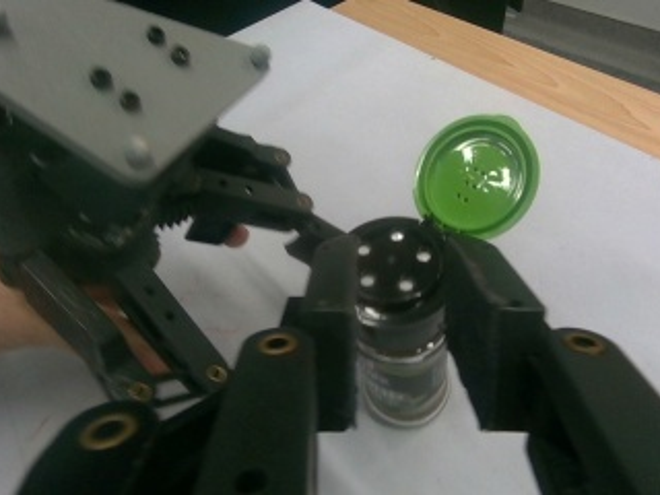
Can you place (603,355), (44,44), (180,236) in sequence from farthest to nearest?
(180,236) > (44,44) > (603,355)

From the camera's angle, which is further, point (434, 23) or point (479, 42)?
point (434, 23)

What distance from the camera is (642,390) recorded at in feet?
0.182

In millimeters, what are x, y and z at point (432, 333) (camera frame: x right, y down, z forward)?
(30, 25, 128)

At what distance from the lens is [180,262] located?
11.37 inches

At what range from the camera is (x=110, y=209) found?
12.8cm

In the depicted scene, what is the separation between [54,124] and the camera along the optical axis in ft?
0.304

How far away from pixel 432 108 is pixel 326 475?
0.879 feet

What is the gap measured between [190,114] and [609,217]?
245 mm

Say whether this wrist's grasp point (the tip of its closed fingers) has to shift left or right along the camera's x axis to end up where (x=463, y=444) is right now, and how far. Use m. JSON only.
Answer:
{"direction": "right", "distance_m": 0.042}

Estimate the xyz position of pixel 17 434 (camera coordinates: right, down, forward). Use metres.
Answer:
(-0.157, 0.094, 0.237)

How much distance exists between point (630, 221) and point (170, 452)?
0.276 metres

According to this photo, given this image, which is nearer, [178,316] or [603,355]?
[603,355]

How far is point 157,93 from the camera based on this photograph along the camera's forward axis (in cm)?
10.6

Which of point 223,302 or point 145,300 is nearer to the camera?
point 145,300

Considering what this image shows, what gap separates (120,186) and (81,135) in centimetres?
2.7

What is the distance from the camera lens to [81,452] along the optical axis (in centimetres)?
5.4

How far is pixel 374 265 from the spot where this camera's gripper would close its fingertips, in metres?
0.009

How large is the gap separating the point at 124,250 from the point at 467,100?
0.290 m

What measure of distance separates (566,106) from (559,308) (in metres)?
0.210

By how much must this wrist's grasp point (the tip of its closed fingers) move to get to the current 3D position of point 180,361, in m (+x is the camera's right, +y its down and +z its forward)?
(-0.060, 0.027, 0.022)

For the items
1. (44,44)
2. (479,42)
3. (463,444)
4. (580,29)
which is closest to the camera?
(44,44)

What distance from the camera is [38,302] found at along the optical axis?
136 mm

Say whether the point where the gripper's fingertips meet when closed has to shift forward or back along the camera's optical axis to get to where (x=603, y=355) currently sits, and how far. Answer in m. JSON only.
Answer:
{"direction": "back", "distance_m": 0.048}

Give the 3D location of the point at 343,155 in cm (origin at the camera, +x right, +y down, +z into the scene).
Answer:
(1.1, -6.7, 32.7)

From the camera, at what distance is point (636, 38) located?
161.3cm

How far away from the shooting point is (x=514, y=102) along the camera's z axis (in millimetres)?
332
